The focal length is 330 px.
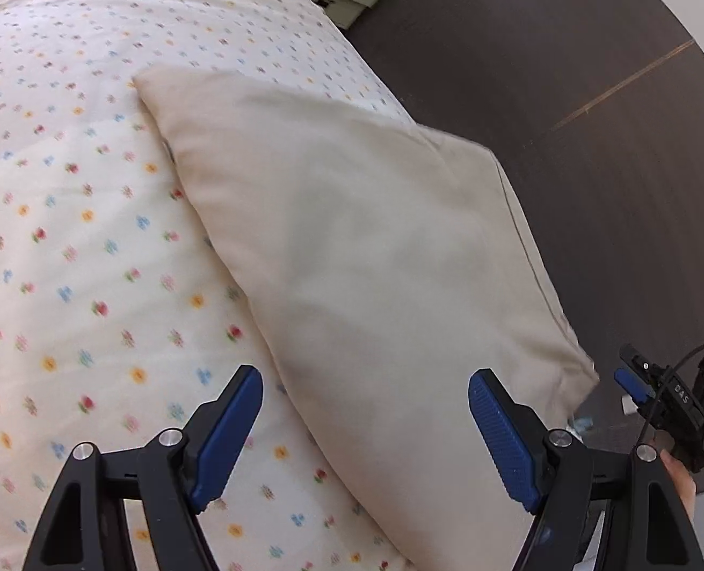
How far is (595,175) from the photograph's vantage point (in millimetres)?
696

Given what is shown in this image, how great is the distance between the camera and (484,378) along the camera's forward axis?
0.100 meters

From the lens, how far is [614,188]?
0.663m

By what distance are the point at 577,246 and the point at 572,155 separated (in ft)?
0.877

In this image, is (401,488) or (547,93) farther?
(547,93)

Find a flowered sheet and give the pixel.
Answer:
(53, 265)

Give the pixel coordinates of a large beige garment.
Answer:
[364,254]

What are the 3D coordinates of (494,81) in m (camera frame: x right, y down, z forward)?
(0.442, -0.639, 0.816)

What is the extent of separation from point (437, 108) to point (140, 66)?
1050 millimetres

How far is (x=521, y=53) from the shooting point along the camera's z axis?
0.719m

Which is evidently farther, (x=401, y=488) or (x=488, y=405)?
(x=401, y=488)

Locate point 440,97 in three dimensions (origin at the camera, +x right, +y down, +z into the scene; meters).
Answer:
(0.296, -0.640, 0.964)

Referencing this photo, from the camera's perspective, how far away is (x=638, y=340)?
69.9 centimetres

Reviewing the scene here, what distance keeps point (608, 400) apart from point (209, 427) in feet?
3.901

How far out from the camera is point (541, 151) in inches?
31.20

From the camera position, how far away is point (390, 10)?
93.5 cm

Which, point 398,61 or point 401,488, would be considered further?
point 398,61

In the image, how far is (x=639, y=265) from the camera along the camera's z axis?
65.8cm

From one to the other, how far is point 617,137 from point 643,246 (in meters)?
0.311
